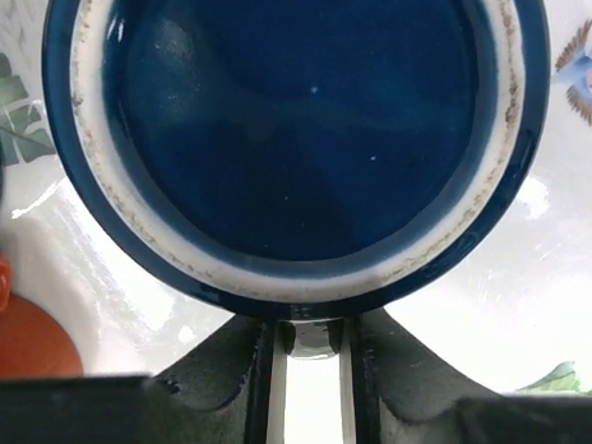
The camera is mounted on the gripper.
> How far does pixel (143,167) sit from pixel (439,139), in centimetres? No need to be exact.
5 centimetres.
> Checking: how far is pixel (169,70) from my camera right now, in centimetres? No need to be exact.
9 centimetres.
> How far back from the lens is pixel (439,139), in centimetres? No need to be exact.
9 centimetres.
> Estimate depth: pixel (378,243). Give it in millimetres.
93 millimetres.
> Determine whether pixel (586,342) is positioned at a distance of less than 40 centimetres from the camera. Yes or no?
Yes.
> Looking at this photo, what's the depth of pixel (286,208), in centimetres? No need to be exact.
9 centimetres.
